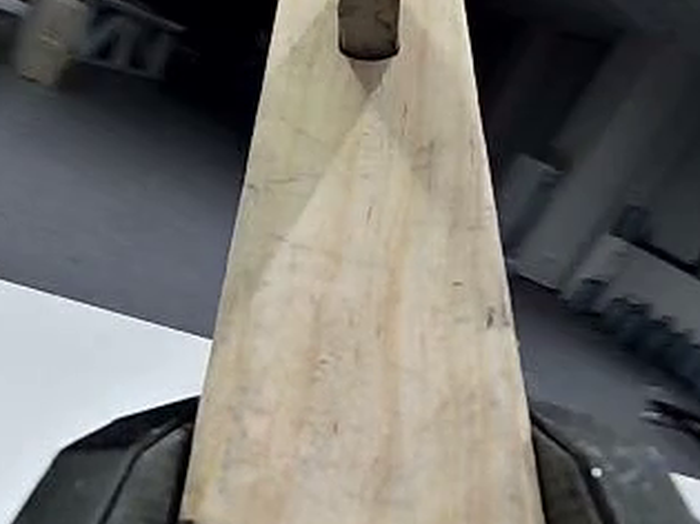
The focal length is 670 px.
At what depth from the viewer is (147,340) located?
1.447 feet

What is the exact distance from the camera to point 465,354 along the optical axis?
8.4 cm

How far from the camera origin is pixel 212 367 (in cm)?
8.5

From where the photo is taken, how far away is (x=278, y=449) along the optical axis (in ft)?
0.245

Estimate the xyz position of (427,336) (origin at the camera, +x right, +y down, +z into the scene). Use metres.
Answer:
(0.010, 0.010, 0.086)

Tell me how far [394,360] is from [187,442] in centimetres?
2.7

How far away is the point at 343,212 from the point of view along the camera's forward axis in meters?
0.100

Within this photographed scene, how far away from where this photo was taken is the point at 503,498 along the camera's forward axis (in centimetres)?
7.1

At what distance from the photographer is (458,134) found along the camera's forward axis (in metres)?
0.110

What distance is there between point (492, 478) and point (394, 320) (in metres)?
0.025

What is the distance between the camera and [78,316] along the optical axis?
1.404 feet

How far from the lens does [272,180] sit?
4.15 inches

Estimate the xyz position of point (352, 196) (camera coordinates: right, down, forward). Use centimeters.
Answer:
(0.0, -0.9, 10.2)

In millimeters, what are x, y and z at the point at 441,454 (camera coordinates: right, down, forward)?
(10, 22, 75)

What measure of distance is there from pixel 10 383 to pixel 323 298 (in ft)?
0.992
